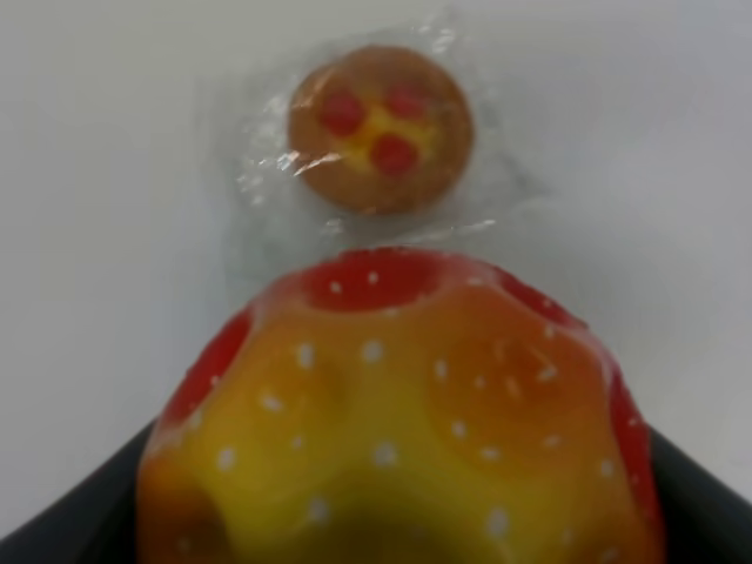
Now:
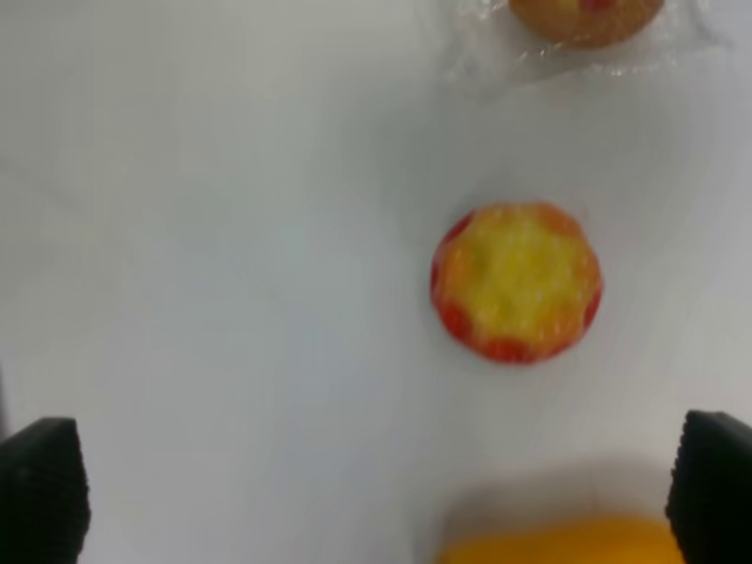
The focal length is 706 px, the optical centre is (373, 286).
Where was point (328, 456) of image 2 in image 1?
out of view
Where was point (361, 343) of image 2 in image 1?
out of view
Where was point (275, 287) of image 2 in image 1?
out of view
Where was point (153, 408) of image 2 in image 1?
out of view
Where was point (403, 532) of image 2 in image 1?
out of view
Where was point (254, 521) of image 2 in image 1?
out of view
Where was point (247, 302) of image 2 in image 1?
out of view
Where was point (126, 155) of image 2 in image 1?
out of view
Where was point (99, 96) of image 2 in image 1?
out of view
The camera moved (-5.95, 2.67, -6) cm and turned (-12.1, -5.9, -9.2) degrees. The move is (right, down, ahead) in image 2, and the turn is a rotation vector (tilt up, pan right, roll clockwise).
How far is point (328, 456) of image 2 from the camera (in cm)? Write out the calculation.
In image 1: out of view, so can't triangulate
Depth by eye: about 30.0 cm
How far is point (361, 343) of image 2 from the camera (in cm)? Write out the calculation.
In image 1: out of view, so can't triangulate
Depth by eye: about 30.6 cm
